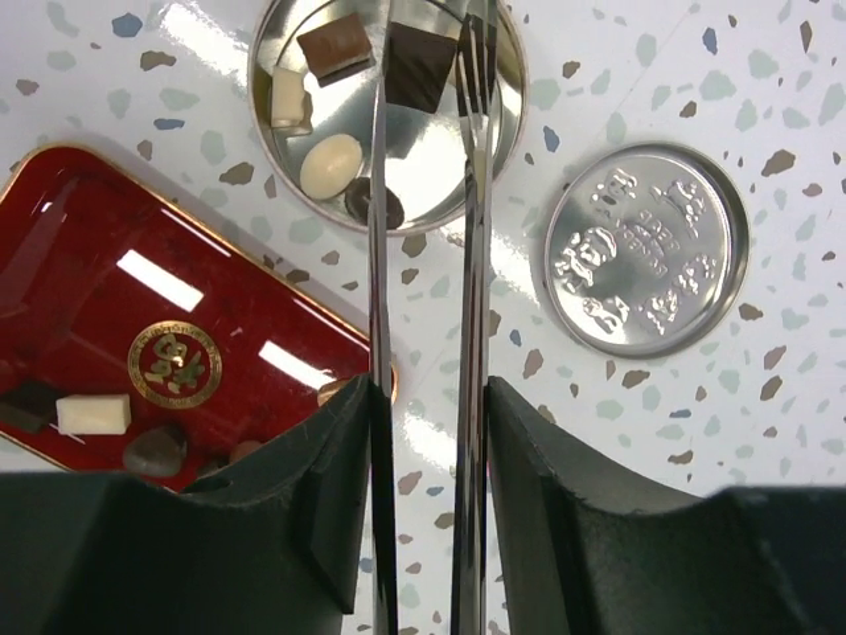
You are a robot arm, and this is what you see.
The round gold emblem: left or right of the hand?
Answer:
left
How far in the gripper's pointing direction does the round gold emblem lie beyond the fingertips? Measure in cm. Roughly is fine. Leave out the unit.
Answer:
10
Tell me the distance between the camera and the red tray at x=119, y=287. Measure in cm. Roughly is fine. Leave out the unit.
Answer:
30
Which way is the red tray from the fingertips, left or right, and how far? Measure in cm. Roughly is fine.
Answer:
left: 18
